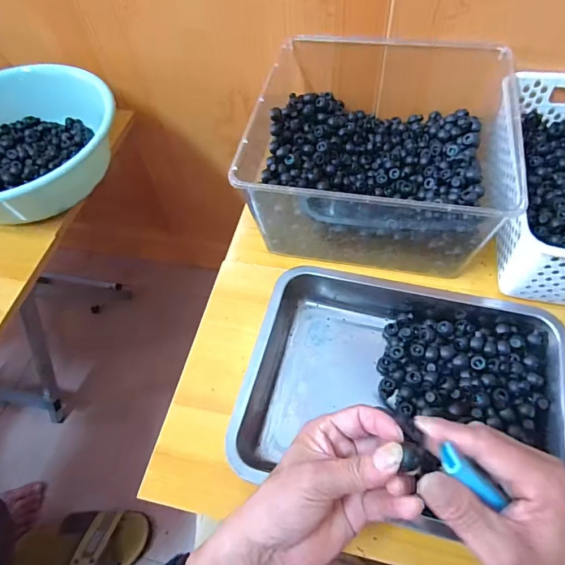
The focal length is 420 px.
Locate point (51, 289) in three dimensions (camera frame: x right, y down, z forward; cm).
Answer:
(-60.6, 2.0, 109.2)

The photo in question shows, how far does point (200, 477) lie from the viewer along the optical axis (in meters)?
0.43

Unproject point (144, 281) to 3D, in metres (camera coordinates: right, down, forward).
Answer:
(-0.382, -0.003, 1.156)

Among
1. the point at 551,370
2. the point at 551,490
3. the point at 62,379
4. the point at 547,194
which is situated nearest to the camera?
the point at 551,490

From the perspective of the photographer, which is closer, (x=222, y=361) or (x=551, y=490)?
(x=551, y=490)

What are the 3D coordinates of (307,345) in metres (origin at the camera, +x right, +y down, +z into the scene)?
(0.030, 0.074, 0.484)

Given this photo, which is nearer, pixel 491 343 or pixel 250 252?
pixel 491 343

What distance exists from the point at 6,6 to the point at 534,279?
33.72 inches

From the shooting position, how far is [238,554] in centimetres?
27.7

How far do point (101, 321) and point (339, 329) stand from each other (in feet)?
2.85

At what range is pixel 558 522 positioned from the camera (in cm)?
22.6

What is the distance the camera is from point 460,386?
1.374 ft

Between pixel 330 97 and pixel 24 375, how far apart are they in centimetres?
105.7

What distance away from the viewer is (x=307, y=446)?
302 mm

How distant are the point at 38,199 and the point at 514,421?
0.68 meters

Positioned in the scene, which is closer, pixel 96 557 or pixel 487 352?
pixel 487 352

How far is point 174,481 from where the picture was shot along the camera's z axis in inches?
16.85

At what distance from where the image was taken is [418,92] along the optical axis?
2.001 feet

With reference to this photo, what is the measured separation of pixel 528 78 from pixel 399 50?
0.567 feet

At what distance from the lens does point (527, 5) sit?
20.11 inches

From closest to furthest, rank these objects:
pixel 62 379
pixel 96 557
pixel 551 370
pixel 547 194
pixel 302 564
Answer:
1. pixel 302 564
2. pixel 551 370
3. pixel 547 194
4. pixel 96 557
5. pixel 62 379

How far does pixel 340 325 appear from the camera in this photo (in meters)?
0.50

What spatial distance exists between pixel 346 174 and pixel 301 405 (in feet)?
1.06
